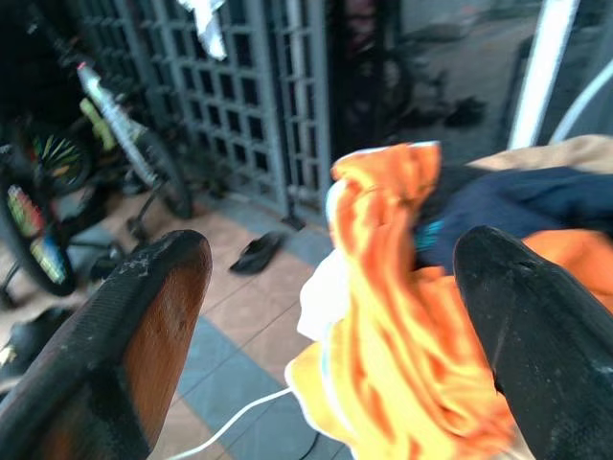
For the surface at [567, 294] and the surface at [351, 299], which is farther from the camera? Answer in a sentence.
Comparing how far the surface at [567, 294] and the surface at [351, 299] are from the camera, the farther is the surface at [351, 299].
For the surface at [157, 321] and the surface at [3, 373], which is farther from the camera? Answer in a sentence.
Comparing how far the surface at [157, 321] and the surface at [3, 373] are from the camera, the farther is the surface at [3, 373].
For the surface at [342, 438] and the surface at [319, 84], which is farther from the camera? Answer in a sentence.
Comparing how far the surface at [342, 438] and the surface at [319, 84] are from the camera, the farther is the surface at [319, 84].
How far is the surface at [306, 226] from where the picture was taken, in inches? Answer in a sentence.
The surface at [306, 226] appears at a camera distance of 56.1in.
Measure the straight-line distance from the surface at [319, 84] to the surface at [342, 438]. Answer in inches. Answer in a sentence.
As the crow flies, the surface at [319, 84] to the surface at [342, 438] is 38.4in.
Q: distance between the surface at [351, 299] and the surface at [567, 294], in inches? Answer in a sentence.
Taking depth into account, the surface at [351, 299] and the surface at [567, 294] are 10.9in apart.
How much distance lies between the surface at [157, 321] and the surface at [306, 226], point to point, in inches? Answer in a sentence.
The real-world distance between the surface at [157, 321] and the surface at [306, 226] is approximately 53.4in.
